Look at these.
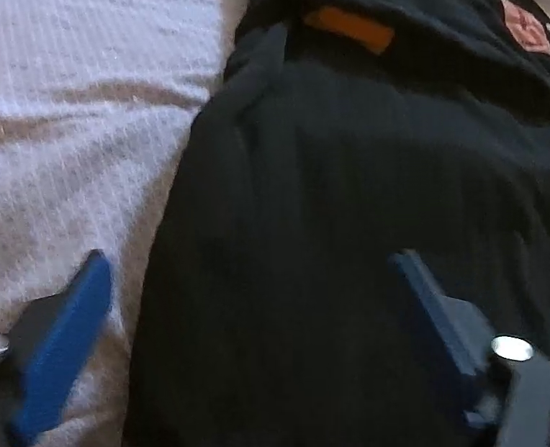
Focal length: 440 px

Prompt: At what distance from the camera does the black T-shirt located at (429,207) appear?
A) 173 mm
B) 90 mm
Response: A

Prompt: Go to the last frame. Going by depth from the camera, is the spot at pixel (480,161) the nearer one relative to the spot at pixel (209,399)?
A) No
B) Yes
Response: A

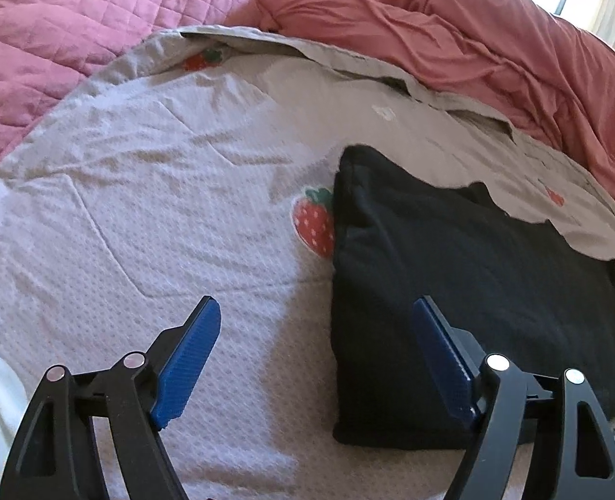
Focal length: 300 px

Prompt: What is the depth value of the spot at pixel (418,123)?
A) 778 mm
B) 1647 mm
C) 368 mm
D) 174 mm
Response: C

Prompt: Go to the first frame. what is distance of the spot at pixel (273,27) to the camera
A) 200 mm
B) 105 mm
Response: A

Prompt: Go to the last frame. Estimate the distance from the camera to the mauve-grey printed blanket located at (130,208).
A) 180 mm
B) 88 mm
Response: A

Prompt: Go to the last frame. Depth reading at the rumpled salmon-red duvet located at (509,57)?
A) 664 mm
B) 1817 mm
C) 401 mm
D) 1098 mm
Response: C

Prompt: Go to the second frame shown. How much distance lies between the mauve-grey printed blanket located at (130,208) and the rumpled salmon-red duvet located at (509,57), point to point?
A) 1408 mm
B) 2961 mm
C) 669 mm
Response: C

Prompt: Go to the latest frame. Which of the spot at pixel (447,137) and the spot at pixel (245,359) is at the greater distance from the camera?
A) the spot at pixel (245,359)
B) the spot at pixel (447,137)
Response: B

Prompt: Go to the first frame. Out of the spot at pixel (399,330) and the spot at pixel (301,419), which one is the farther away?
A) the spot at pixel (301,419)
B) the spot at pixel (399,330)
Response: B

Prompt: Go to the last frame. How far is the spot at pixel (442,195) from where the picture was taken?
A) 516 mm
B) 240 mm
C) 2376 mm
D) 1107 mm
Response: B

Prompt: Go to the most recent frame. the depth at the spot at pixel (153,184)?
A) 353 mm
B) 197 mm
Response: B

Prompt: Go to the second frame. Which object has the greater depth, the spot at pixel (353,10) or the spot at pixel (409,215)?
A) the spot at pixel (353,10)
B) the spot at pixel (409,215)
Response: A

